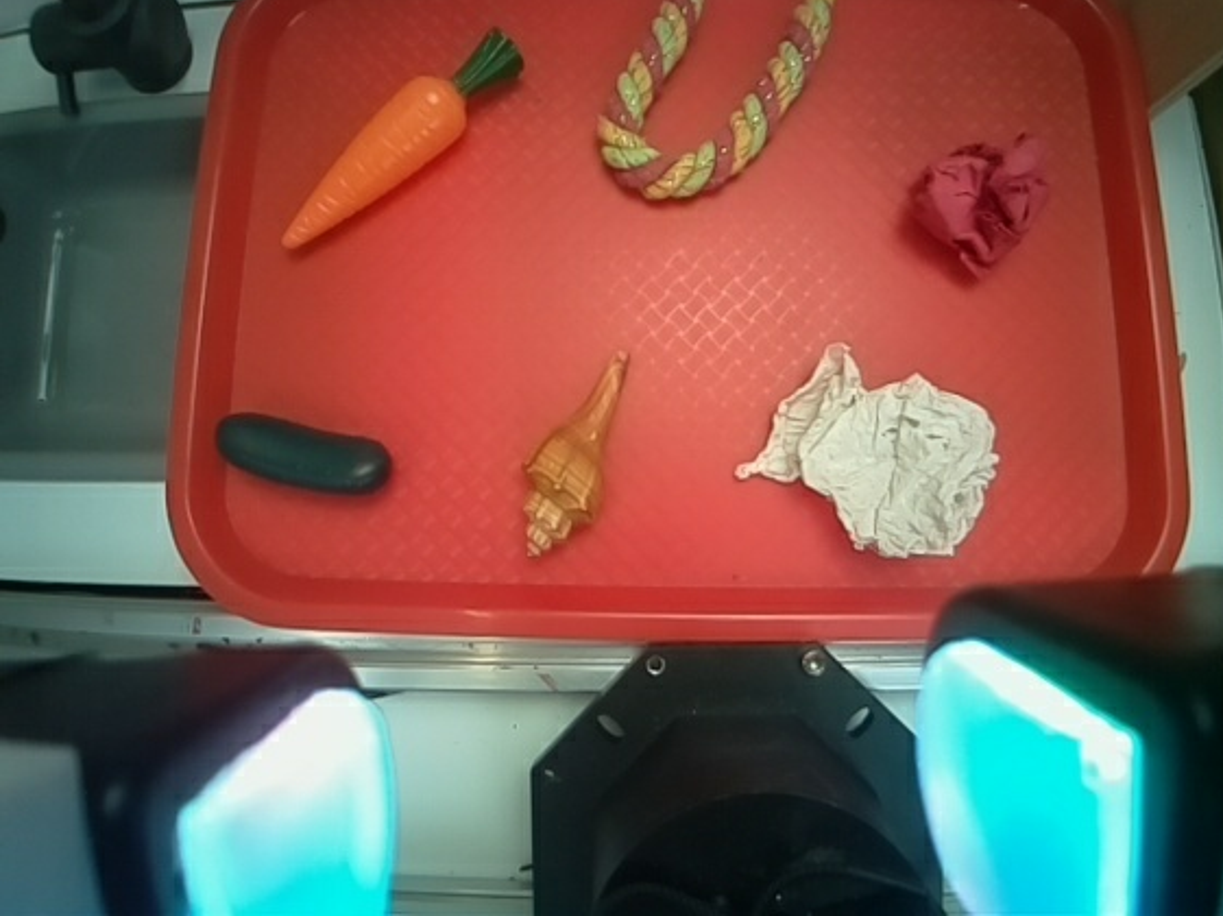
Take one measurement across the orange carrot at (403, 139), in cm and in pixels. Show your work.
True span ≈ 12.2 cm
Edges: (294, 249), (507, 36)
Span in the image = sqrt((507 - 294)^2 + (249 - 36)^2) = 301 px
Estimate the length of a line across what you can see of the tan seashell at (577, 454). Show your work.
True span ≈ 2.4 cm
Edges: (539, 447), (603, 460)
Span in the image = sqrt((603 - 539)^2 + (460 - 447)^2) = 65 px
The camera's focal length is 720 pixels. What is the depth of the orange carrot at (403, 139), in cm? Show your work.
Depth = focal length * true span / span in the image = 720 * 12.2 / 301 = 29.2 cm
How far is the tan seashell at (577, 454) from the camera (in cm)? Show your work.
Depth = focal length * true span / span in the image = 720 * 2.4 / 65 = 26.6 cm
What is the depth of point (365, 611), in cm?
27.1
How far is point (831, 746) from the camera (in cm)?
25.6
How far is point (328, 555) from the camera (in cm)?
28.3
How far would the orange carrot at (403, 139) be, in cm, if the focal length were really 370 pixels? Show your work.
Depth = focal length * true span / span in the image = 370 * 12.2 / 301 = 15.0 cm
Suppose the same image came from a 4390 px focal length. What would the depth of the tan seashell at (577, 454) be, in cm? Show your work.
Depth = focal length * true span / span in the image = 4390 * 2.4 / 65 = 162.1 cm
